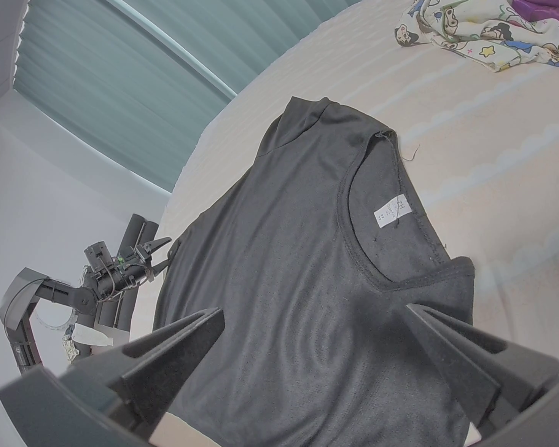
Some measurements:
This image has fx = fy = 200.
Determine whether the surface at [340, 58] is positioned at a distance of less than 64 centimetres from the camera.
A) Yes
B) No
A
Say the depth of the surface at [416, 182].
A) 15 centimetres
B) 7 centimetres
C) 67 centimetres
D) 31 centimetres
A
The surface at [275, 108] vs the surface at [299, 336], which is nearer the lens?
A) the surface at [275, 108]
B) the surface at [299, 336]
B
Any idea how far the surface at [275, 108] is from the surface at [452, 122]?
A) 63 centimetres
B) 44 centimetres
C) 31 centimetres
B
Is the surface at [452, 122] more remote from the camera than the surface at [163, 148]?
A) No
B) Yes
A
